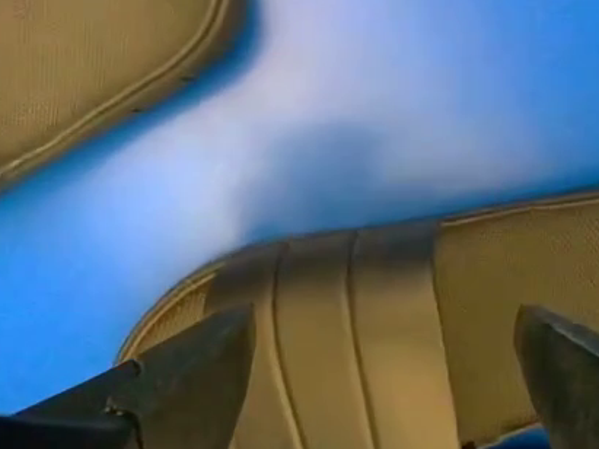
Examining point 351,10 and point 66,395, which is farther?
point 351,10

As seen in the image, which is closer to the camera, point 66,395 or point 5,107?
point 66,395

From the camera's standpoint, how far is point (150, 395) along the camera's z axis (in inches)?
2.50

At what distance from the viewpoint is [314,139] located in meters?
0.20

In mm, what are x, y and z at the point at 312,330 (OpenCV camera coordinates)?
(5, 34, 151)

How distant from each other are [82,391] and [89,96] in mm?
144

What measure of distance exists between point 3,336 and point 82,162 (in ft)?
0.30

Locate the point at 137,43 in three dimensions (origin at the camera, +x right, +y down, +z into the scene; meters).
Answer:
(-0.057, -0.065, 0.176)

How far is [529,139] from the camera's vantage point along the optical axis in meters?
0.18

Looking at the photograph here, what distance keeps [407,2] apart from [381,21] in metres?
0.01

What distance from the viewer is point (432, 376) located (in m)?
0.15

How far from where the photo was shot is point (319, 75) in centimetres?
19.0

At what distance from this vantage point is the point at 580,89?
0.578ft

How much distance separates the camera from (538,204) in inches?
6.73

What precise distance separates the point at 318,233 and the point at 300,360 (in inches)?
2.24

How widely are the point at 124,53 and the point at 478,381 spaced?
0.18 meters

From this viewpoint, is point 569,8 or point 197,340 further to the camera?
point 569,8

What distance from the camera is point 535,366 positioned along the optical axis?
0.09 m

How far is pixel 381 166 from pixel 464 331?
0.242 feet

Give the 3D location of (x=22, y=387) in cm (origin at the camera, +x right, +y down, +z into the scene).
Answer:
(-13.0, 7.7, 23.2)

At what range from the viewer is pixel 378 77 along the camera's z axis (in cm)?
18.7
